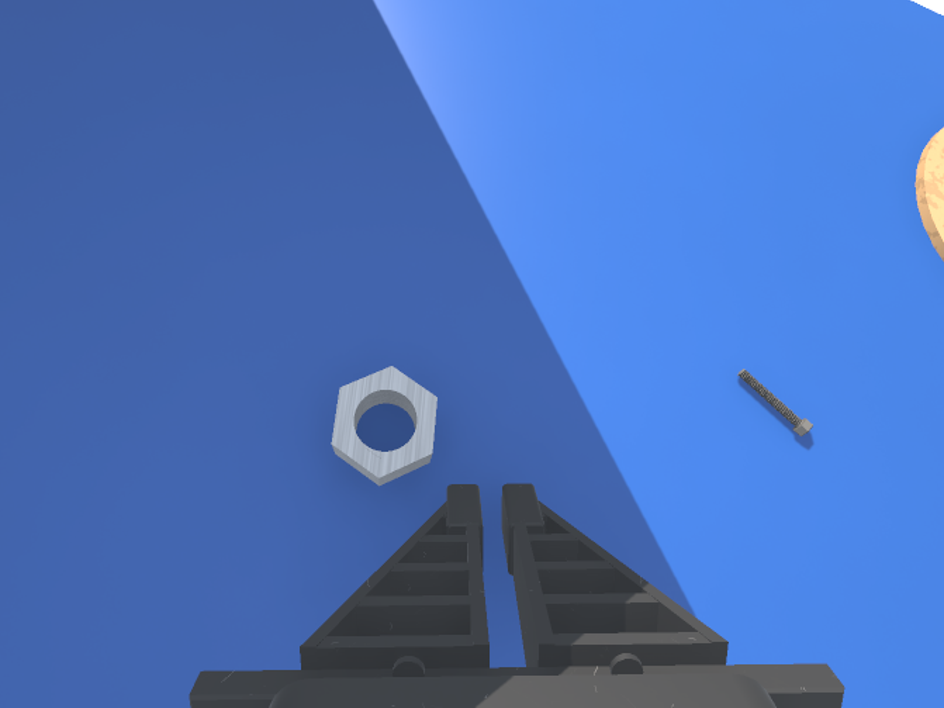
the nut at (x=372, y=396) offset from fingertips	left: 31 mm; up: 26 mm; forward: 11 mm
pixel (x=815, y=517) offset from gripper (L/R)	right: 92 mm
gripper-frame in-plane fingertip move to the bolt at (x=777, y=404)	right: 85 mm; up: 18 mm
